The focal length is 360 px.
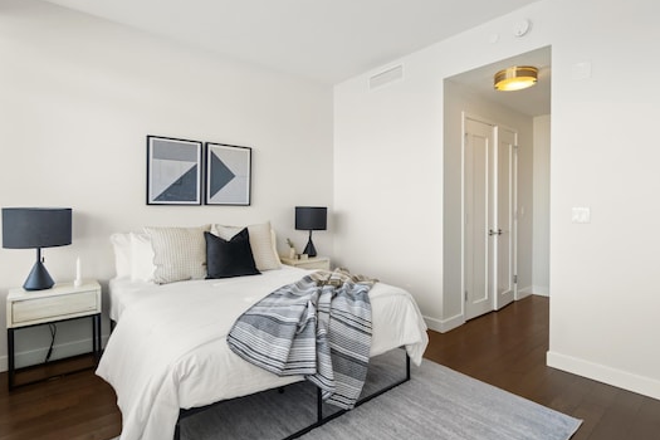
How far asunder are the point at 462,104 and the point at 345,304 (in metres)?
2.53

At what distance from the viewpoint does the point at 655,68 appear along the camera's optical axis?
85.2 inches

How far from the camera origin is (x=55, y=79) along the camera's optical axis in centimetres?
297

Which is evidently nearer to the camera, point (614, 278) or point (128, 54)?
point (614, 278)

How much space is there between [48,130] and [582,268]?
4209 mm

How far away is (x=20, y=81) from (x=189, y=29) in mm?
1331

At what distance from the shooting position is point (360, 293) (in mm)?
2385

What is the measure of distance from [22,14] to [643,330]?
4.98 metres

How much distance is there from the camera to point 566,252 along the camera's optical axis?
261 centimetres

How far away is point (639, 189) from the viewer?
2.25 meters

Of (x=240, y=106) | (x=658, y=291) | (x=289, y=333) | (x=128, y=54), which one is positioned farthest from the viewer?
(x=240, y=106)

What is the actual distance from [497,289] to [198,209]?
3453 millimetres

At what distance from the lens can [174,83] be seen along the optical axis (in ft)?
11.5

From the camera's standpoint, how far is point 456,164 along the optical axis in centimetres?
356

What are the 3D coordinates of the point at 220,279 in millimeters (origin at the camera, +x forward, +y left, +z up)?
(2998, 879, -482)

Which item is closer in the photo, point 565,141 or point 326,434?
point 326,434

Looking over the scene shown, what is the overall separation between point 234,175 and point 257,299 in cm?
188

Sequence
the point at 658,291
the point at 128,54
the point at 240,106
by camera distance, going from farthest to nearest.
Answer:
1. the point at 240,106
2. the point at 128,54
3. the point at 658,291

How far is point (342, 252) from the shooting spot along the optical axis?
464 cm

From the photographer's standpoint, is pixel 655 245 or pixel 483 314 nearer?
pixel 655 245

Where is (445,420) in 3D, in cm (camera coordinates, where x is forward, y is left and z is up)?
(207, -67, -115)

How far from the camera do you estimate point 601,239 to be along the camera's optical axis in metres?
2.43

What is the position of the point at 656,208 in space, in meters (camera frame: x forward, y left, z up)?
(2.18, -2.09, 0.08)
